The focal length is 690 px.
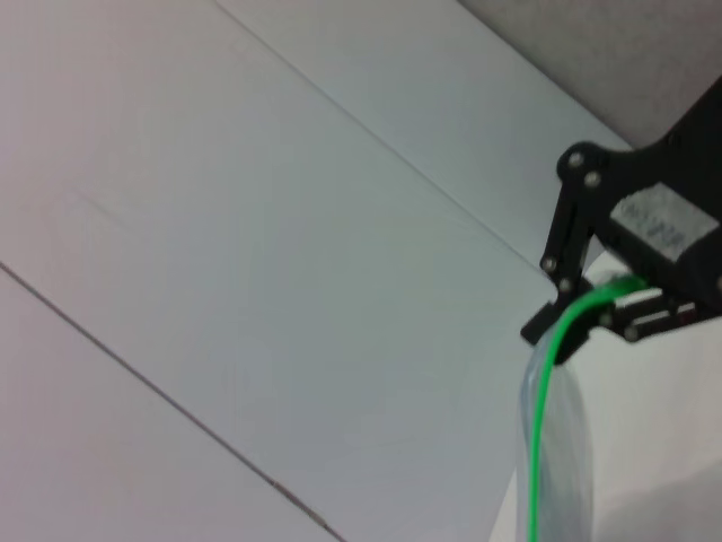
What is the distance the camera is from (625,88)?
2.599 feet

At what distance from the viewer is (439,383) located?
1.948 ft

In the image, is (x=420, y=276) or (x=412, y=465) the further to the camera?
(x=420, y=276)

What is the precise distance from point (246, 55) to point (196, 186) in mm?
172

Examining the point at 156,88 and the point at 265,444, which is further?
the point at 156,88

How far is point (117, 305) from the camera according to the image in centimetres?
48.8

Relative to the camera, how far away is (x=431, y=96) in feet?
2.468

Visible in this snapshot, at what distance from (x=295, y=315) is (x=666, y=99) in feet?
1.691

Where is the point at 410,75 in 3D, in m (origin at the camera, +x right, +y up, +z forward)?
(0.062, 0.217, 0.752)

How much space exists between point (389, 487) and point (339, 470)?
0.142ft

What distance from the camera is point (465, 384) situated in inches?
23.89

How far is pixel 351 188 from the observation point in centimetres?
65.4

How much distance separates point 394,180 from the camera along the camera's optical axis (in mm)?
684

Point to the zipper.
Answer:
(544, 395)

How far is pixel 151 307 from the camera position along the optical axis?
501 mm

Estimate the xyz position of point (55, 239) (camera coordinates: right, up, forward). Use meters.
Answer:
(-0.209, 0.024, 0.488)

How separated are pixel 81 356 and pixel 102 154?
0.574ft

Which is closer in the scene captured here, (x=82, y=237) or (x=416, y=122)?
(x=82, y=237)
